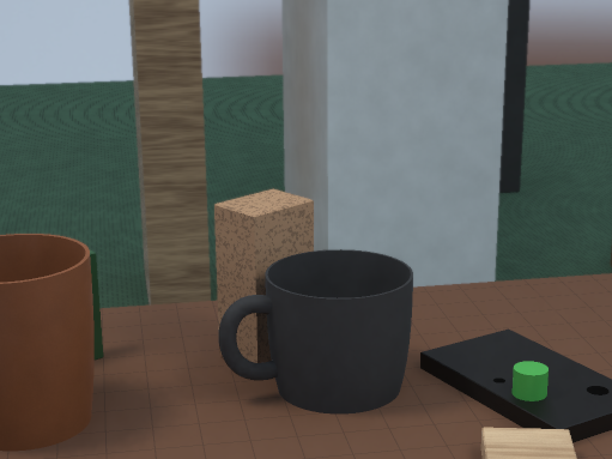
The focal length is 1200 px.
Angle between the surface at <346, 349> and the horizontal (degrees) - 87°
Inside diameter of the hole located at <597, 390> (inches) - 0.5 inches
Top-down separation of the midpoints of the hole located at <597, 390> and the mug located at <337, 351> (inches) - 5.7 inches
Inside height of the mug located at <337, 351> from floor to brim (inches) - 2.4 inches
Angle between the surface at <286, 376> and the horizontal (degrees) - 81°
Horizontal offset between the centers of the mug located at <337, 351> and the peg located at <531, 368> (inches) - 4.3 inches
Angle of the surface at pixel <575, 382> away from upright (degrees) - 90°
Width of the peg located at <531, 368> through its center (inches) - 0.7 inches
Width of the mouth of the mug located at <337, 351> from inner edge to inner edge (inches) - 3.1 inches
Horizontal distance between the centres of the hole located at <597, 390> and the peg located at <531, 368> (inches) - 1.5 inches
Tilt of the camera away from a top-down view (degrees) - 73°
